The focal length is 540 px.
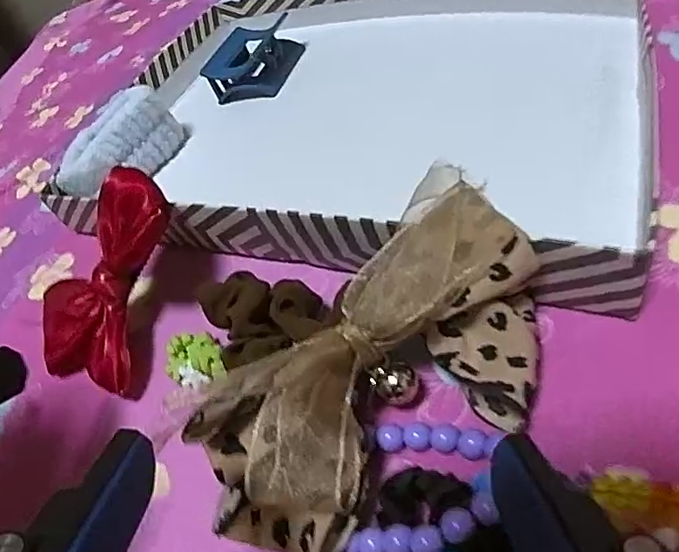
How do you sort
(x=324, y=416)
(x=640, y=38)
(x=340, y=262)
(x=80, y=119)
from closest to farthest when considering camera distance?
1. (x=324, y=416)
2. (x=340, y=262)
3. (x=640, y=38)
4. (x=80, y=119)

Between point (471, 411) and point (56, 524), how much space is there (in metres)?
0.132

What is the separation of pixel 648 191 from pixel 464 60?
16.1cm

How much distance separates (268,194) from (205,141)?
0.290 ft

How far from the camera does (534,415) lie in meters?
0.160

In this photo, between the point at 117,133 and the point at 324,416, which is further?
the point at 117,133

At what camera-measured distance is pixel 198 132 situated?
34.2 cm

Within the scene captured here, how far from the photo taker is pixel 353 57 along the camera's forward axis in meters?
0.332

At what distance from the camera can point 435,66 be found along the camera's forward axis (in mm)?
295

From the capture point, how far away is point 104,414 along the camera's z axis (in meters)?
0.221

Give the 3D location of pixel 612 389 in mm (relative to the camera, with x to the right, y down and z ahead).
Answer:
(89, 36, 155)

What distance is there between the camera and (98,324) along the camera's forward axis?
228mm

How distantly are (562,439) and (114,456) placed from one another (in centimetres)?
12.9

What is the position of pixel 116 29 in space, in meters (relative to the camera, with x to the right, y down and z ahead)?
(-0.301, -0.342, 0.629)

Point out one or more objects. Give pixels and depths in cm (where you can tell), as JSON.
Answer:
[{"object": "tan leopard-print ribbon bow", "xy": [343, 390], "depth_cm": 15.2}, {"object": "purple bead bracelet", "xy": [430, 490]}, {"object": "white floor", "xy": [430, 120], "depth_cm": 26.6}]

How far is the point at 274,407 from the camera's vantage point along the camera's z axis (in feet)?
0.474

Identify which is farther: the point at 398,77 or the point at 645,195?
the point at 398,77

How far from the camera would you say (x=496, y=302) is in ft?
0.528
